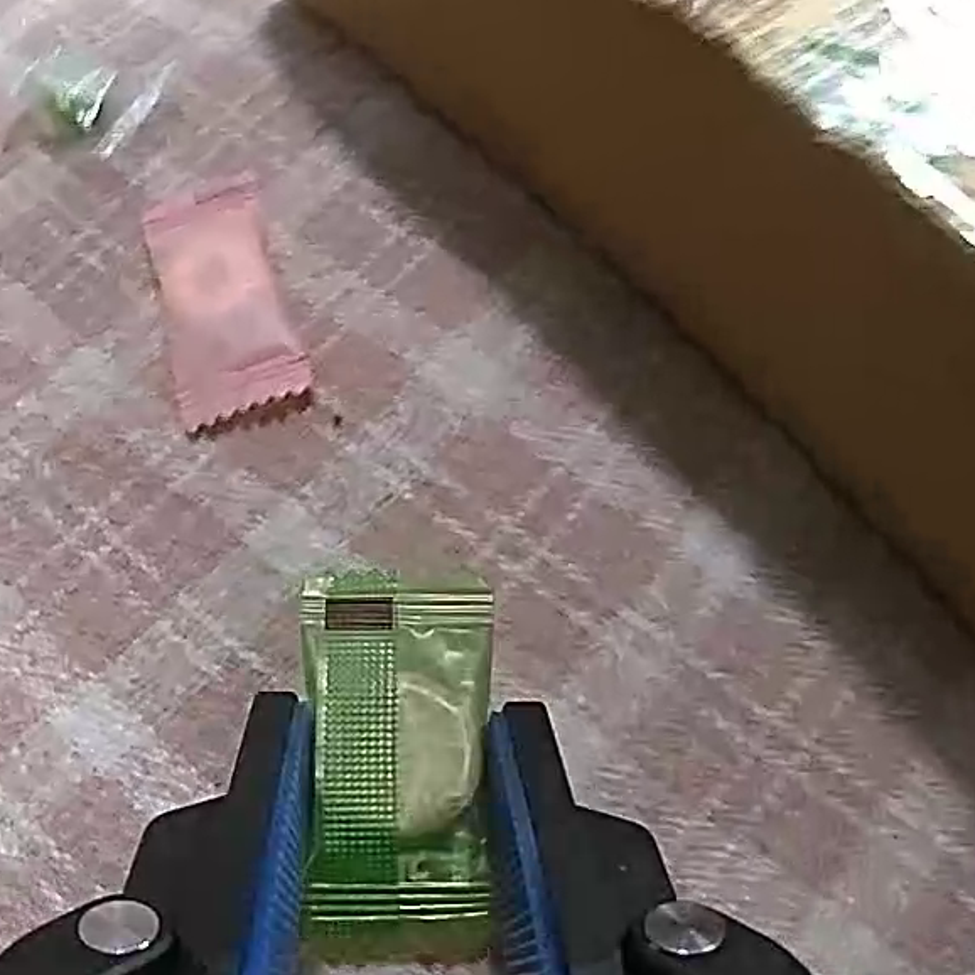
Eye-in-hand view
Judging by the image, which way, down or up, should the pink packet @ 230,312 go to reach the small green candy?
up
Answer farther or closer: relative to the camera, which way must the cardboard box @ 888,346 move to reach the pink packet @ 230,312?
farther
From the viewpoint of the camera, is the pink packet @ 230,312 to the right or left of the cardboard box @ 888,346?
left
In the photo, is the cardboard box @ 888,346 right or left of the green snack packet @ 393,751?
right
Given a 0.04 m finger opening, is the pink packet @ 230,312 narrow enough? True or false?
true
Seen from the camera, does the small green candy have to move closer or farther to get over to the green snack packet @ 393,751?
closer
